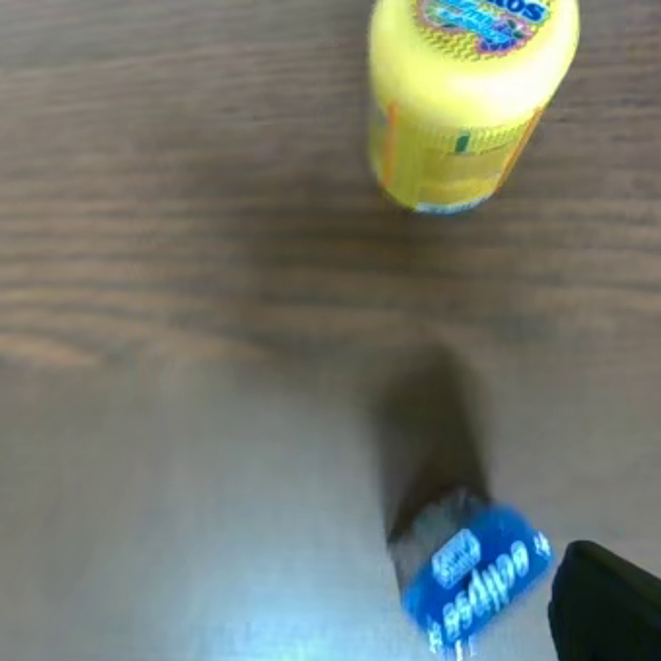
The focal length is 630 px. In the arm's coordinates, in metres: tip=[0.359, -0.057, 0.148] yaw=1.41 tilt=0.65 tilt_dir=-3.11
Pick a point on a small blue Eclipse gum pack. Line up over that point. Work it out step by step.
Small blue Eclipse gum pack: pixel (471, 555)
Going straight down, the gripper lands at: (310, 506)
Gap right in the picture ~ 0.046 m
Gap up in the picture ~ -0.007 m
Picture right, in the arm's axes = (cos(yaw), sin(yaw)) = (cos(1.41), sin(1.41)) = (0.160, 0.987)
Picture up, in the arm's axes = (-sin(yaw), cos(yaw)) = (-0.987, 0.160)
Move = gap right * picture right + gap up * picture up = 0.046 * (0.160, 0.987) + (-0.007) * (-0.987, 0.160) = (0.014, 0.044) m
New position = tip + move = (0.359, -0.057) + (0.014, 0.044) = (0.373, -0.013) m
Length of the move = sqrt(0.014**2 + 0.044**2) = 0.046 m
Lined up before the move (within 0.02 m)? 0.046 >= 0.02, so no
